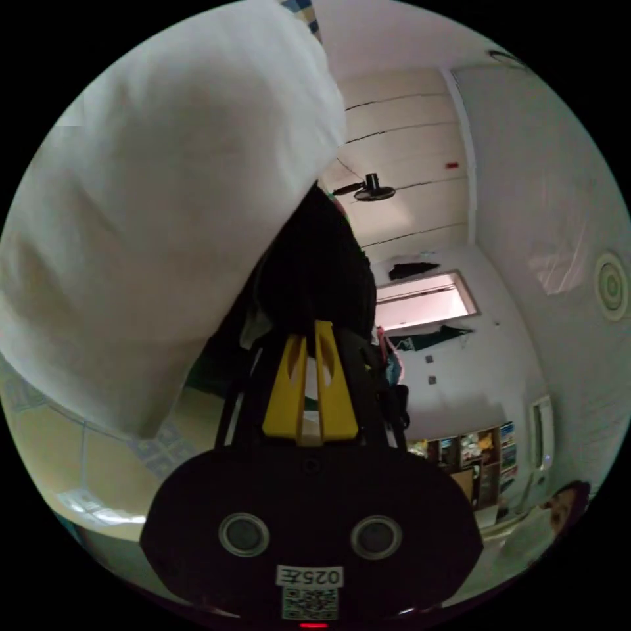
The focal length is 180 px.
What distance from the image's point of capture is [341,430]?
0.059 m
